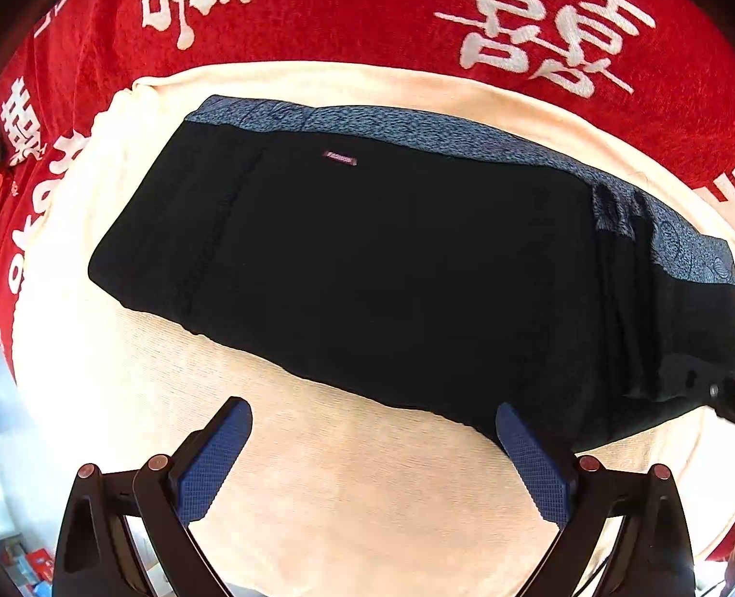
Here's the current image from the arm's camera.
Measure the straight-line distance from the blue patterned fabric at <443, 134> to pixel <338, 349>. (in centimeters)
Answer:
16.3 centimetres
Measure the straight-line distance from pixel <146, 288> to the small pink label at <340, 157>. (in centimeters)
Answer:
16.4 centimetres
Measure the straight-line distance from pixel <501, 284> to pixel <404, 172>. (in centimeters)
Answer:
9.2 centimetres
